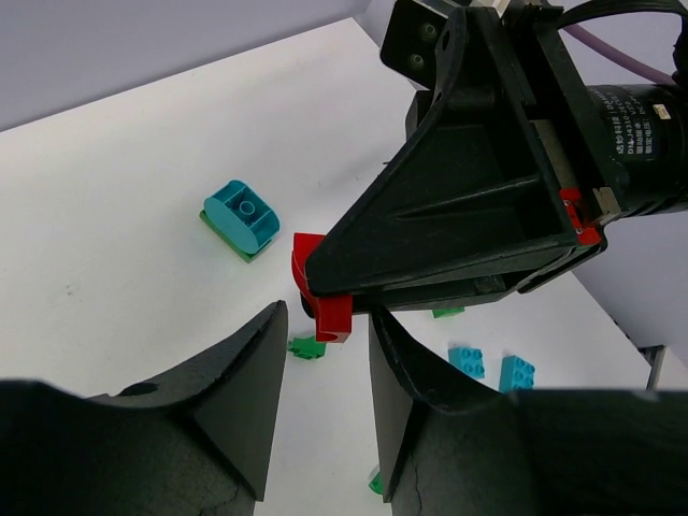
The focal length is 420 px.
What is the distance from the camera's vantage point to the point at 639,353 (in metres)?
0.631

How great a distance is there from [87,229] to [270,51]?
316 mm

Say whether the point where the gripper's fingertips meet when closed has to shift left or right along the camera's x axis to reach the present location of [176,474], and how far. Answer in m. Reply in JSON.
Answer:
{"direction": "left", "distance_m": 0.018}

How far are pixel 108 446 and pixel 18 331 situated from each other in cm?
32.8

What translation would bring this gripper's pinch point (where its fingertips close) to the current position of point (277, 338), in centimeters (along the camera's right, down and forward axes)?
(-1.5, 0.7, -1.6)

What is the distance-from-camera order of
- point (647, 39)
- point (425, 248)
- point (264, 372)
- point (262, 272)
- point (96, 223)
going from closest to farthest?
point (264, 372), point (425, 248), point (96, 223), point (262, 272), point (647, 39)

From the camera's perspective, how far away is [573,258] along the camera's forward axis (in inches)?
5.53

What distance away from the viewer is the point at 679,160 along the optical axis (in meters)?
0.153

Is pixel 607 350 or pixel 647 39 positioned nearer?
pixel 647 39

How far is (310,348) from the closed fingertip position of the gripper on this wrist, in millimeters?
238

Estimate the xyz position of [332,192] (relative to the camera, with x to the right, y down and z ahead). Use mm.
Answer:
(-11, -77, 478)

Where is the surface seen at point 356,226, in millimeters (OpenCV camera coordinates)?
(4, -11, 134)

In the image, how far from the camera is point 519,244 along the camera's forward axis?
0.407 feet

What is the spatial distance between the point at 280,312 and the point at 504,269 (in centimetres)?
7.3

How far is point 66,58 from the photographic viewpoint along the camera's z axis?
0.331 meters

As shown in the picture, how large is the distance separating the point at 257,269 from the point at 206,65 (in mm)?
247

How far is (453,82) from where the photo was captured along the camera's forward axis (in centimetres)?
14.5

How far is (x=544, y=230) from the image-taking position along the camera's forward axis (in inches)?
5.05

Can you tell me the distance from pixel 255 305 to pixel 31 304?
16.9 centimetres

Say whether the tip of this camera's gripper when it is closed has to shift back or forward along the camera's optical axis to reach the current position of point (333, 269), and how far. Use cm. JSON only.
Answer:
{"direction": "back", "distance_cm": 2.1}

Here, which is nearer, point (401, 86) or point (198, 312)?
point (198, 312)

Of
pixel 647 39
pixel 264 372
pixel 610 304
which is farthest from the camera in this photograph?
pixel 610 304

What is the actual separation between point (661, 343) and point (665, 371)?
0.159 ft

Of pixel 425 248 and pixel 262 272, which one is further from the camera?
pixel 262 272

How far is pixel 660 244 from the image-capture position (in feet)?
1.880

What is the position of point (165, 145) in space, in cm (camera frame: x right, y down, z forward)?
(-17.2, -11.1, 40.5)

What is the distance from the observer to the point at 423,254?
0.132m
